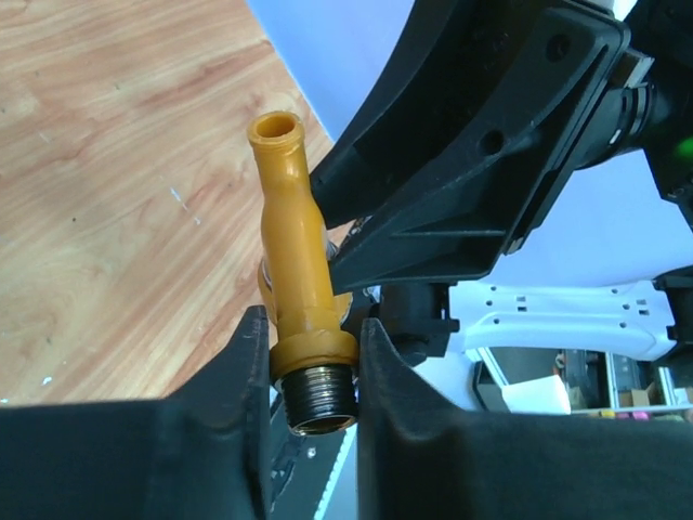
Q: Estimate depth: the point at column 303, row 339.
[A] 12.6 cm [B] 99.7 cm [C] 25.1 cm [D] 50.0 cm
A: A
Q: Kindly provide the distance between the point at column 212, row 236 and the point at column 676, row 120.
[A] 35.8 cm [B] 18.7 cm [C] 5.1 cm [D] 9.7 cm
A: A
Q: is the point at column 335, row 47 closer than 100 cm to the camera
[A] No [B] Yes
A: B
